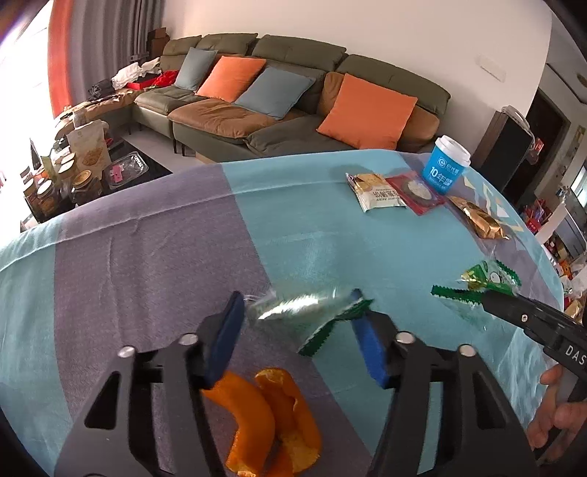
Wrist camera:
depth from camera for the point at (362,135) It's 39.6 in away.
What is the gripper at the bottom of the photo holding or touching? It is holding a crinkled, shiny wrapper with green ends.
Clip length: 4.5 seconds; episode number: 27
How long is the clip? 4.5 seconds
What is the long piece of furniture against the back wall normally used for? Sitting or lounging
Work out how far the table at (154,257) is from the camera's viewpoint. About 4.9 in.
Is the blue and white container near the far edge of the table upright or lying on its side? Upright
